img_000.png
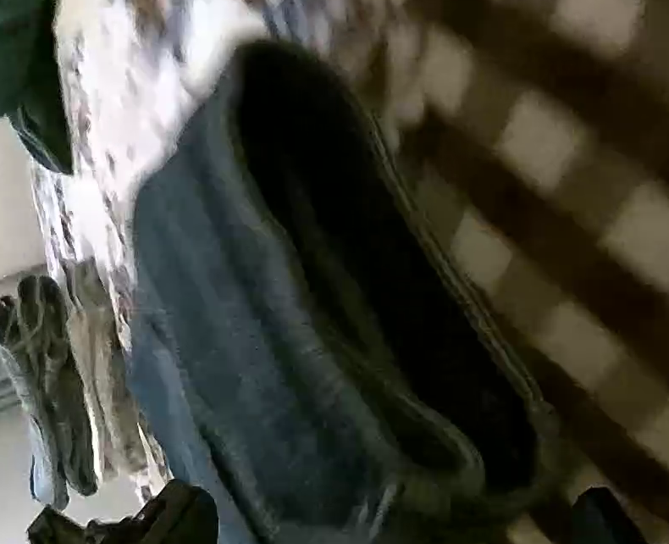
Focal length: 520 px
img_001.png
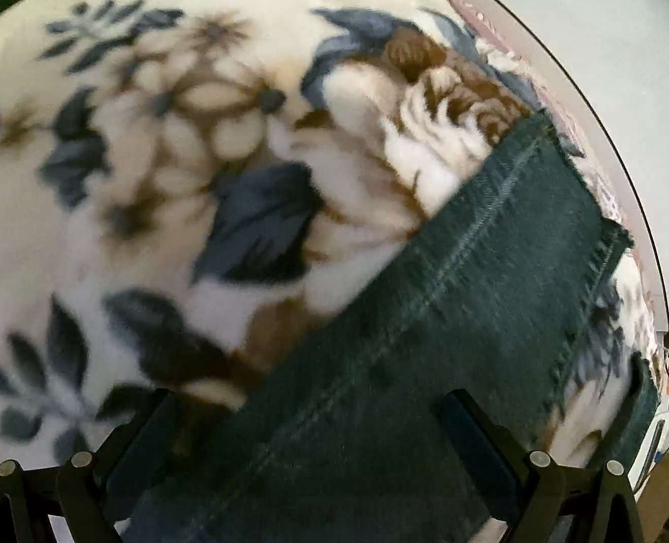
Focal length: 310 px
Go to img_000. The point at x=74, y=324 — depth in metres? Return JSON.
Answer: {"value_m": 0.763}
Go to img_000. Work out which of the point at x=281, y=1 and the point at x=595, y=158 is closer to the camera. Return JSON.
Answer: {"value": "point at x=595, y=158"}
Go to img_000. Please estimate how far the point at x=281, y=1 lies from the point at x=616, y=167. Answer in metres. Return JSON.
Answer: {"value_m": 0.145}
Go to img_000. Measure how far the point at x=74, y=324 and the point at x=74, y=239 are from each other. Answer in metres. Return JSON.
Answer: {"value_m": 0.275}
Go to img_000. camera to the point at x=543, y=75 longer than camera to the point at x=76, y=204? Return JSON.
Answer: {"value": false}
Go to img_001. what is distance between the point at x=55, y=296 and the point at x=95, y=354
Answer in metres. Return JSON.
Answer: {"value_m": 0.030}
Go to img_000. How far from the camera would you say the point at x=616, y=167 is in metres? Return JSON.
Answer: {"value_m": 0.094}
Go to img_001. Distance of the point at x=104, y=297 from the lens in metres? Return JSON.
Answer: {"value_m": 0.090}
